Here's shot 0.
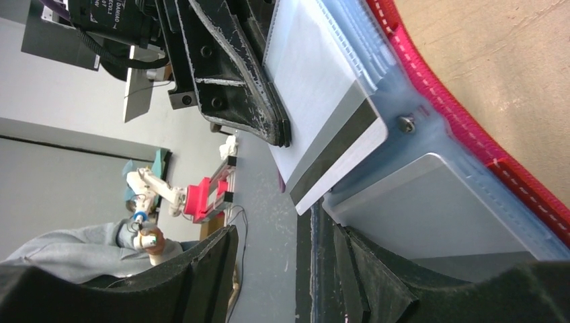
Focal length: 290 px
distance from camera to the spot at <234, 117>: 17 cm
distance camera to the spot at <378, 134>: 8 cm
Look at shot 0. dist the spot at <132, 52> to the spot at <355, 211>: 24 cm
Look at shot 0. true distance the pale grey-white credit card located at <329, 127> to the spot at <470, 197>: 5 cm
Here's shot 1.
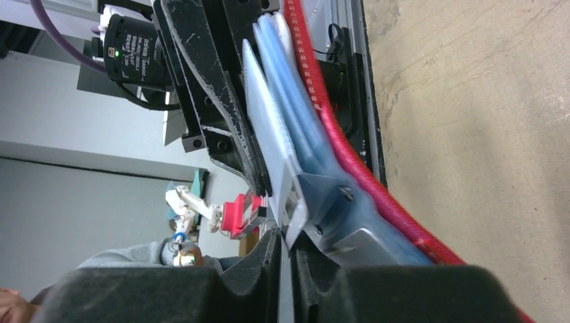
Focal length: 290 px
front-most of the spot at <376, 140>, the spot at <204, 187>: the spot at <376, 140>
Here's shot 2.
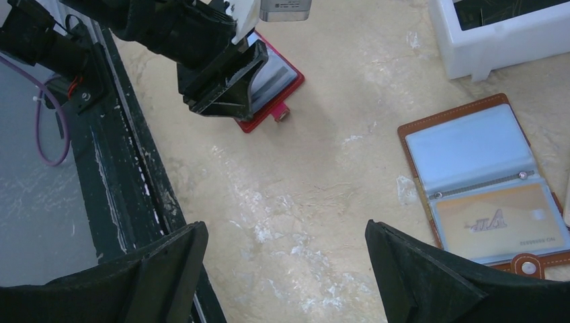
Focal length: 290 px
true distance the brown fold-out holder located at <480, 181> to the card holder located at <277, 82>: 25 cm
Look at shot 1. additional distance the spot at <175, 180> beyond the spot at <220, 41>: 286 cm
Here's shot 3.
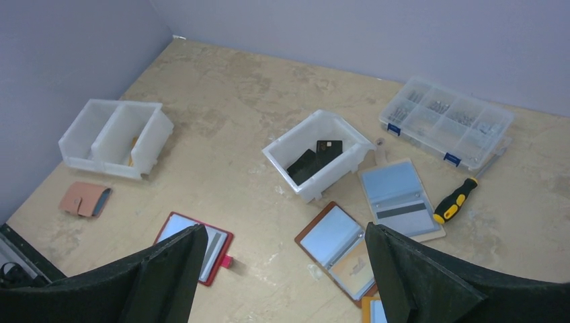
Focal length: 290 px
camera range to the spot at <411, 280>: 9 cm
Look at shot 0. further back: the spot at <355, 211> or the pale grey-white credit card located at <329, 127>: the spot at <355, 211>
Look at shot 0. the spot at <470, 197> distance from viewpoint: 8 cm
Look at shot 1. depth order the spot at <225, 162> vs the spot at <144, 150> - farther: the spot at <144, 150>
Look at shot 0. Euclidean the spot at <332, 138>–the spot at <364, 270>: 5 cm
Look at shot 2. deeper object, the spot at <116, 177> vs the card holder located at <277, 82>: the spot at <116, 177>
